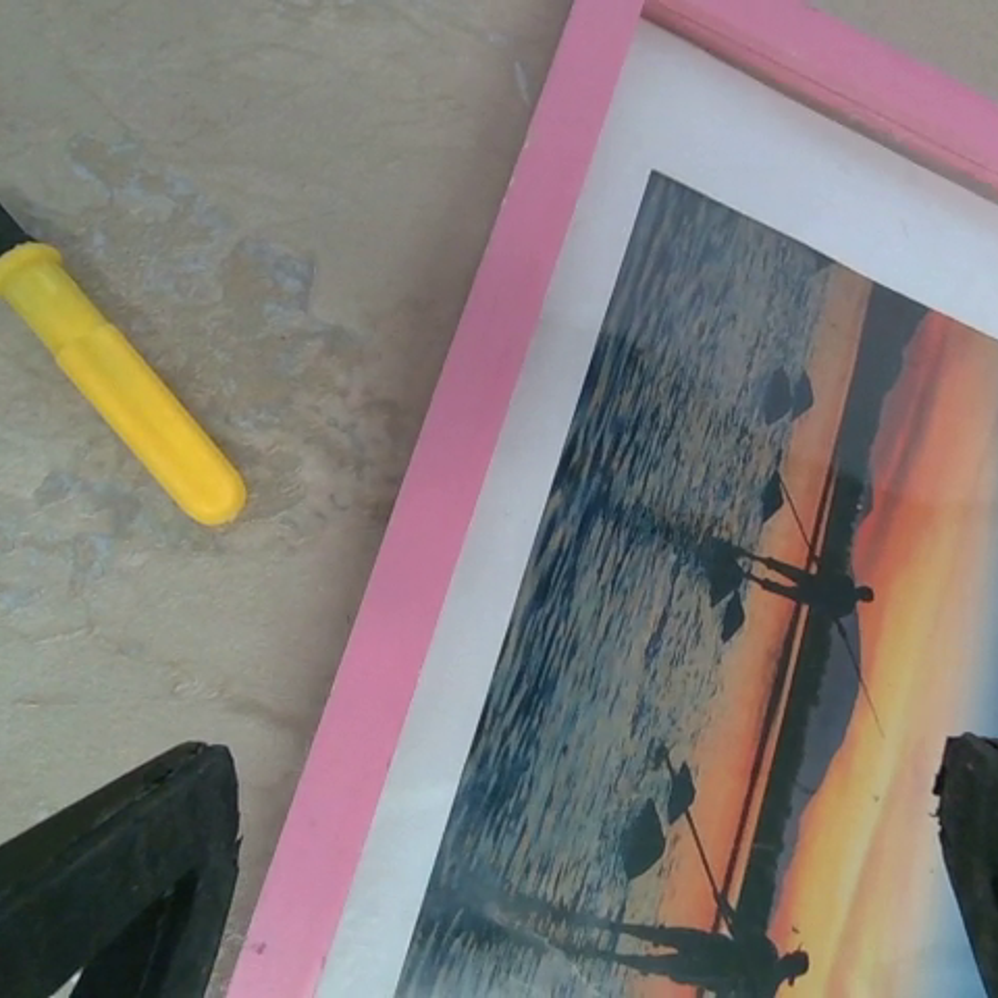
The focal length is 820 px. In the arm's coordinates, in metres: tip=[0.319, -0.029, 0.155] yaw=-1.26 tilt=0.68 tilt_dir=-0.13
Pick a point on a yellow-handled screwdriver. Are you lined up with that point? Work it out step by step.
Yellow-handled screwdriver: pixel (119, 385)
Where the gripper would land if lowered vertically: (431, 699)
Offset right in the image ≈ -0.081 m
Offset up in the image ≈ 0.079 m
Image right, in the arm's axes = (cos(yaw), sin(yaw)) = (cos(-1.26), sin(-1.26)) = (0.306, -0.952)
Image up, in the arm's axes = (-sin(yaw), cos(yaw)) = (0.952, 0.306)
Move = offset right × image right + offset up × image up = -0.081 × (0.306, -0.952) + 0.079 × (0.952, 0.306) = (0.050, 0.101) m
Goal = tip + move = (0.319, -0.029) + (0.050, 0.101) = (0.369, 0.072) m
Distance to move = √(0.050² + 0.101²) = 0.113 m
Lined up (within 0.02 m)? 0.113 ≥ 0.02, so no
